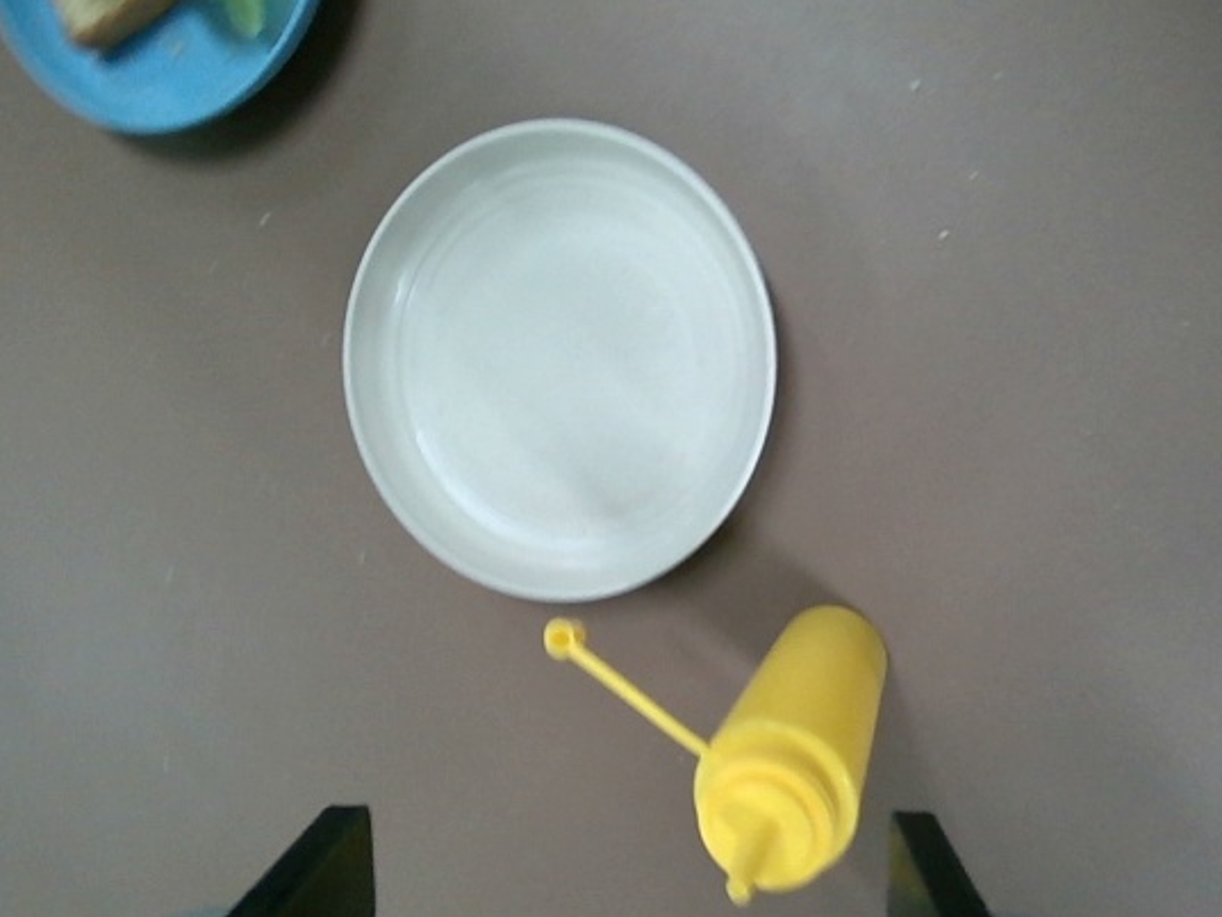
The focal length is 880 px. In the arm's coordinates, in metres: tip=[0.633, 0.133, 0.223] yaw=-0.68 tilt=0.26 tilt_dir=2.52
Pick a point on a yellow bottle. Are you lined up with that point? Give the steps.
Yellow bottle: pixel (786, 763)
Spot straight below the gripper: (803, 582)
Error right in the image ~ 0.015 m
Error up in the image ~ -0.019 m
Image right, in the arm's axes = (cos(yaw), sin(yaw)) = (cos(-0.68), sin(-0.68)) = (0.778, -0.629)
Image up, in the arm's axes = (-sin(yaw), cos(yaw)) = (0.629, 0.778)
Move = error right * image right + error up * image up = 0.015 * (0.778, -0.629) + (-0.019) * (0.629, 0.778) = (0.000, -0.024) m
New position = tip + move = (0.633, 0.133) + (0.000, -0.024) = (0.633, 0.109) m
Length of the move = sqrt(0.000**2 + (-0.024)**2) = 0.024 m
Lined up (within 0.02 m)? 0.024 >= 0.02, so no
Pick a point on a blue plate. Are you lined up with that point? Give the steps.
Blue plate: pixel (187, 69)
Spot straight below the gripper: (803, 582)
Error right in the image ~ -0.293 m
Error up in the image ~ 0.238 m
Image right, in the arm's axes = (cos(yaw), sin(yaw)) = (cos(-0.68), sin(-0.68)) = (0.778, -0.629)
Image up, in the arm's axes = (-sin(yaw), cos(yaw)) = (0.629, 0.778)
Move = error right * image right + error up * image up = -0.293 * (0.778, -0.629) + 0.238 * (0.629, 0.778) = (-0.078, 0.369) m
New position = tip + move = (0.633, 0.133) + (-0.078, 0.369) = (0.555, 0.502) m
Length of the move = sqrt((-0.078)**2 + 0.369**2) = 0.377 m
Lined up (within 0.02 m)? 0.377 >= 0.02, so no
